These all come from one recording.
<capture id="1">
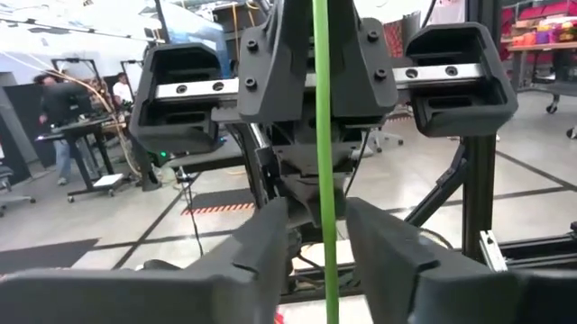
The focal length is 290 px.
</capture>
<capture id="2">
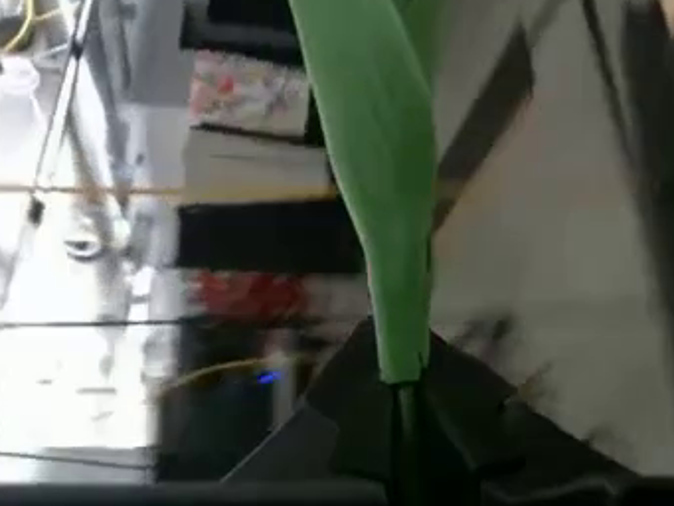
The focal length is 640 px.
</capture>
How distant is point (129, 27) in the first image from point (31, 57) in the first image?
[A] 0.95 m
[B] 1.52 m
B

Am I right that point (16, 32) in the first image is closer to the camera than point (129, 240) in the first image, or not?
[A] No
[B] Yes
A

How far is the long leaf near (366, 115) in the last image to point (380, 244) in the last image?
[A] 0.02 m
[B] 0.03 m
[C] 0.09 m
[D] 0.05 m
A

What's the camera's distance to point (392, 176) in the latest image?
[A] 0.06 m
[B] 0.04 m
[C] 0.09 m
C

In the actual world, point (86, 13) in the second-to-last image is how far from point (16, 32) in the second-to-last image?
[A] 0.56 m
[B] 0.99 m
B

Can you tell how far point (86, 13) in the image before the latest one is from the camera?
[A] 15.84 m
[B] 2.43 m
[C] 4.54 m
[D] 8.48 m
C

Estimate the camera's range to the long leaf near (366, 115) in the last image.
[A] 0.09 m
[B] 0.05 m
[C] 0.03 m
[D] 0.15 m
A

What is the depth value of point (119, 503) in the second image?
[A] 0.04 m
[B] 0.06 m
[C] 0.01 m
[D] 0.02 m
A

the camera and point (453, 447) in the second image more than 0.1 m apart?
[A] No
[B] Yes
A

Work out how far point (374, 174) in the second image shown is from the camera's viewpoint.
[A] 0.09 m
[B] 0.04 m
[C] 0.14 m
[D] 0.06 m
A

